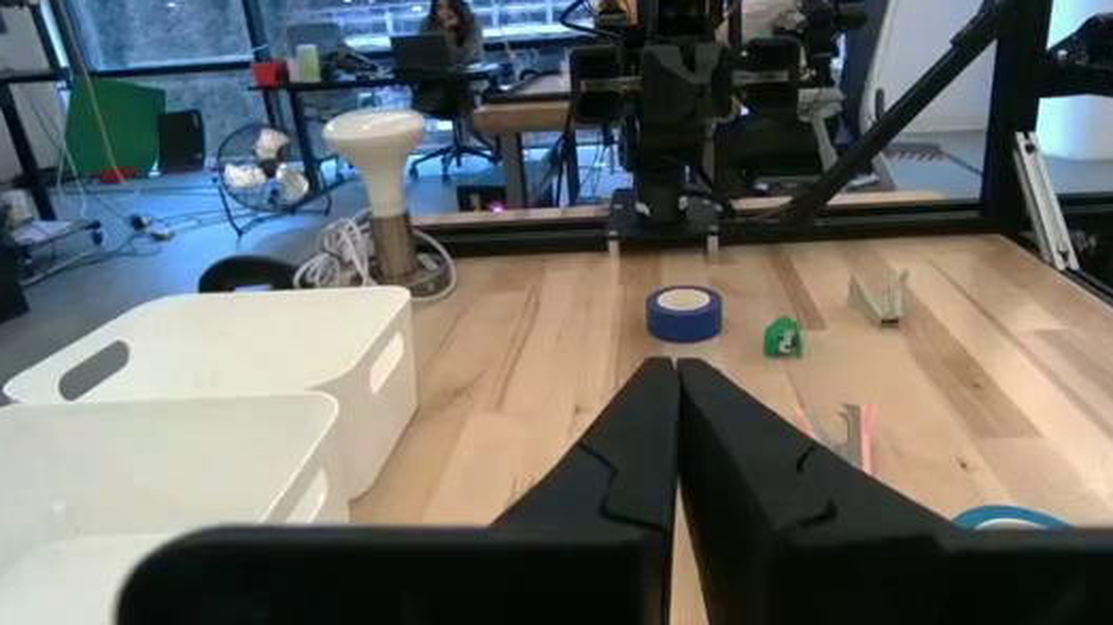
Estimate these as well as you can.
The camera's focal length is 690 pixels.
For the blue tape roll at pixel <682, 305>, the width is 59 mm.
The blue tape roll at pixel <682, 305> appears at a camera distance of 557 mm.
